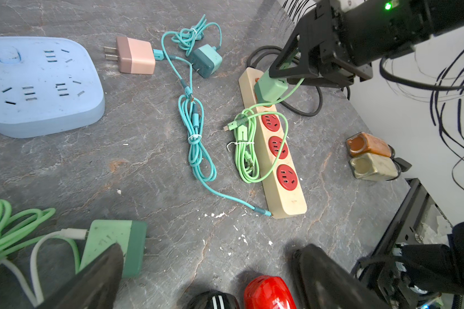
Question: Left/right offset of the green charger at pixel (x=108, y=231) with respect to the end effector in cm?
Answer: Close to 8.9 cm to the left.

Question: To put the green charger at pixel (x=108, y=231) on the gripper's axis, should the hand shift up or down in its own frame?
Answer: You'd move down.

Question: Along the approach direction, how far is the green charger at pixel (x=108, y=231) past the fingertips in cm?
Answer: Still 4.7 cm.

